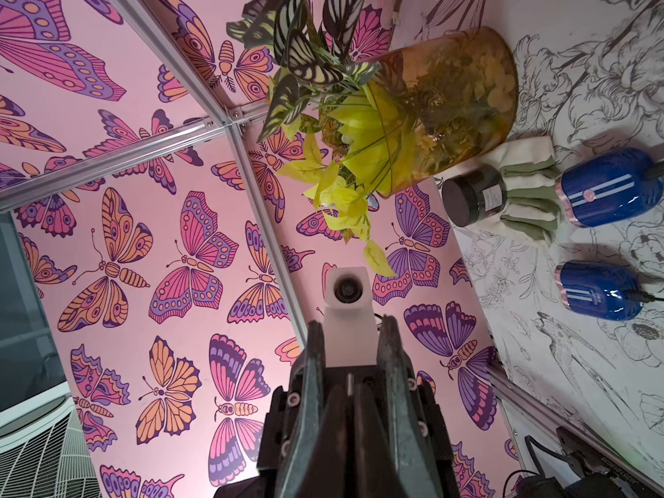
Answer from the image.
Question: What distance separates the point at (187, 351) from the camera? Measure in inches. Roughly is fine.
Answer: Around 27 inches.

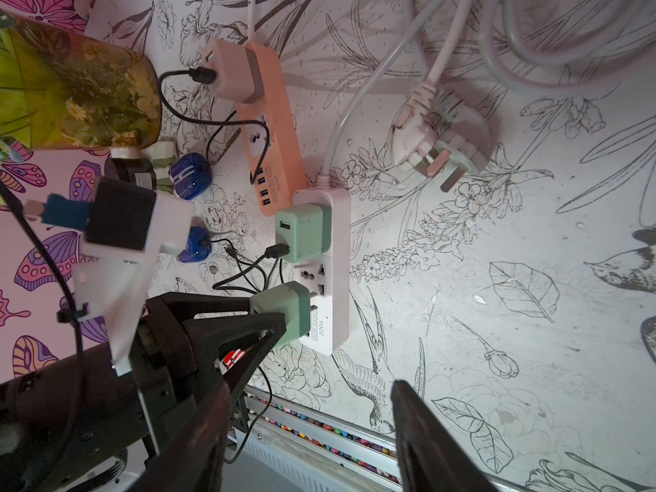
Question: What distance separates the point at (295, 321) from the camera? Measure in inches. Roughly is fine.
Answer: Around 9 inches.

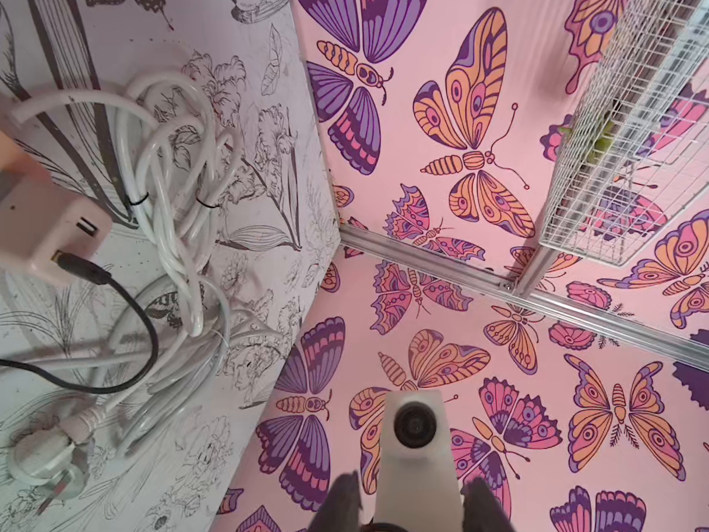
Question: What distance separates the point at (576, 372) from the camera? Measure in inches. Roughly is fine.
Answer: Around 28 inches.

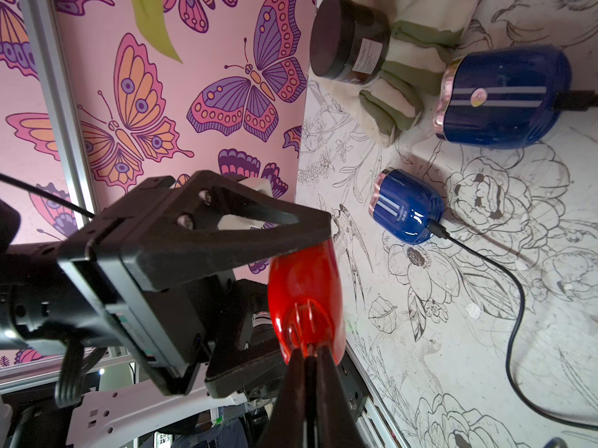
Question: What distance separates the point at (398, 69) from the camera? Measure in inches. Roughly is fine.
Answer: Around 10 inches.

